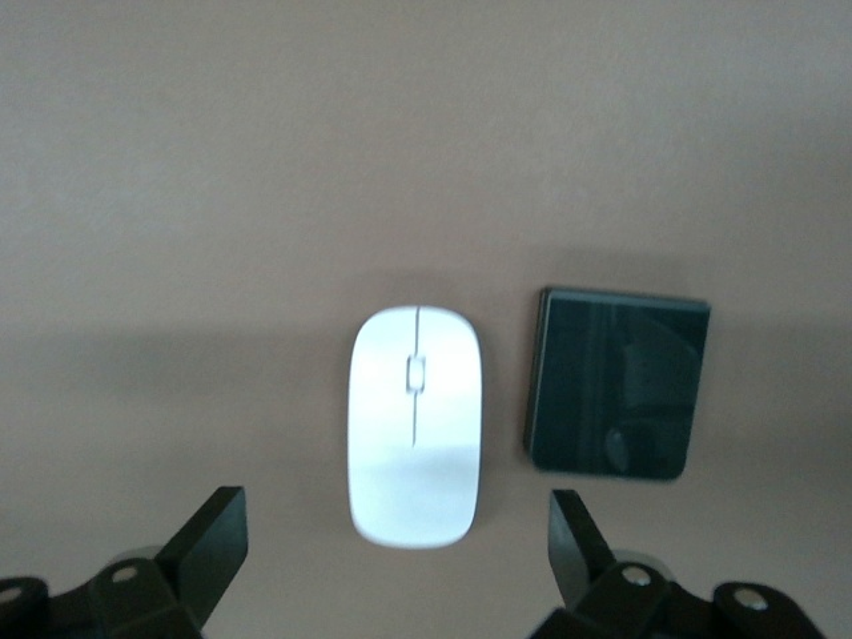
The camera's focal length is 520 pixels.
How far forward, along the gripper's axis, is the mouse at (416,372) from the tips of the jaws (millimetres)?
58 mm.

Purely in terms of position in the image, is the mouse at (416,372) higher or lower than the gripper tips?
Higher.

